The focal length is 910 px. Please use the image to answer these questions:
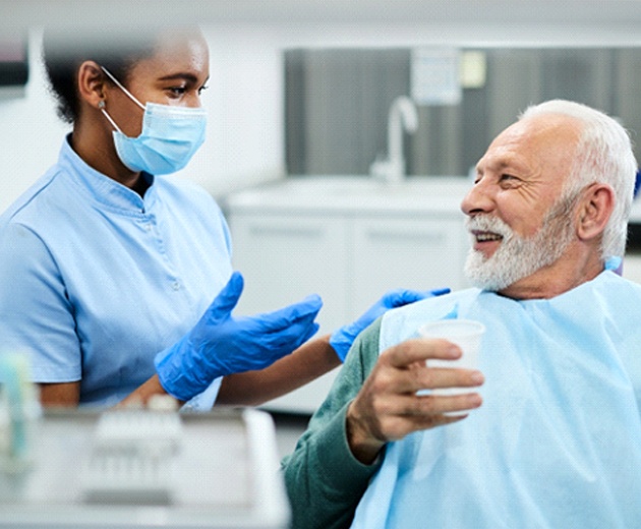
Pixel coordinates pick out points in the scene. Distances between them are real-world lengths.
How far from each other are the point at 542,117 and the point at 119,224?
81cm

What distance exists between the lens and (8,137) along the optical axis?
2.46m

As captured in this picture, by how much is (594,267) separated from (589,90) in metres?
2.72

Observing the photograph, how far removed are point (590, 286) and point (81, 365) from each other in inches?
36.1

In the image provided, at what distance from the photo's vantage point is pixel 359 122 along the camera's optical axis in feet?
14.5

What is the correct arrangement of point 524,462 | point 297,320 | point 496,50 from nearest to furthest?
point 524,462 → point 297,320 → point 496,50

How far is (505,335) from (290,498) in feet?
1.52

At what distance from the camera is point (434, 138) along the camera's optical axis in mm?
4344

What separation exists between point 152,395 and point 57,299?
0.23 metres

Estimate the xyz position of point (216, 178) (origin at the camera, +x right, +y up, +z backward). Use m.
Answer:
(-0.44, 0.37, -3.86)

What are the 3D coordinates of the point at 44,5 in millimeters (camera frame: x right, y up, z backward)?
(-188, 176, -615)

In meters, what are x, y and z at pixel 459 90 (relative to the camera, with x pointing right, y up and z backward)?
(0.65, 0.82, -4.27)

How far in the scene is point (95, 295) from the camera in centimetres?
159

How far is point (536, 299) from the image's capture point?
1.65 metres

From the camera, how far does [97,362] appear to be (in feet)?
5.29

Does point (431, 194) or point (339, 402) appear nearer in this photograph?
point (339, 402)

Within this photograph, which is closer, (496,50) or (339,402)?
(339,402)

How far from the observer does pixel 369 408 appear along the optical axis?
4.06ft

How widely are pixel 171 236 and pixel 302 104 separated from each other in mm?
2742

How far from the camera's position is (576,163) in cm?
162

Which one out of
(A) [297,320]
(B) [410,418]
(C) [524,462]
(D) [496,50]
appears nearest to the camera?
(B) [410,418]

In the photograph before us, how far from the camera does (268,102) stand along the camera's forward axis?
4.33 m
